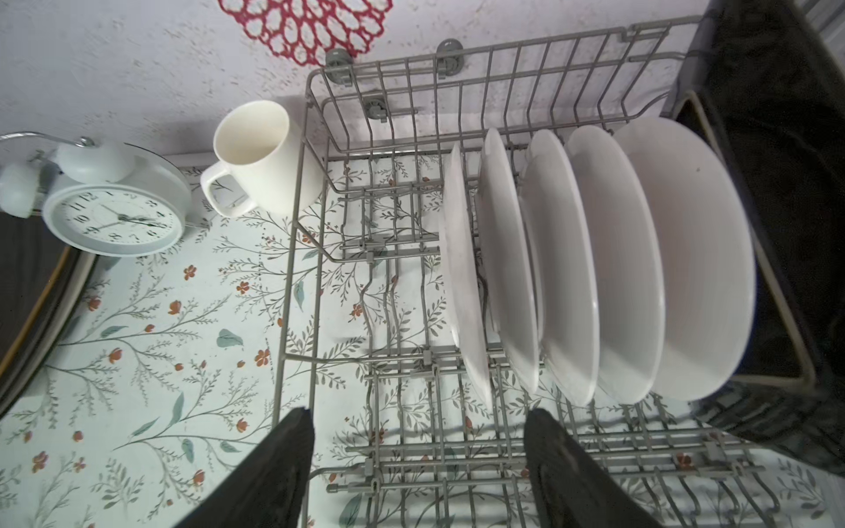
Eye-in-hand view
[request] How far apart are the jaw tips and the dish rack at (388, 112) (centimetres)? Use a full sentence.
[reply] Distance from the claw tips to the dish rack at (388, 112) is estimated at 35.4 centimetres.
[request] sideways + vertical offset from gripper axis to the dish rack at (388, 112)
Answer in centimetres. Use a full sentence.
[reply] In the gripper's own frame, pointing the fingers straight at the dish rack at (388, 112) calls for a shift of 4.1 centimetres to the left and 7.5 centimetres up.
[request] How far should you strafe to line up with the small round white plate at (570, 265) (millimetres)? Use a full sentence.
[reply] To line the gripper up with the small round white plate at (570, 265), it needs to move 77 millimetres to the right.
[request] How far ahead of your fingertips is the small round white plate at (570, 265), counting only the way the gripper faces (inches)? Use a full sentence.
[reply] In the gripper's forward direction, the gap from the tips to the small round white plate at (570, 265) measures 2.9 inches.
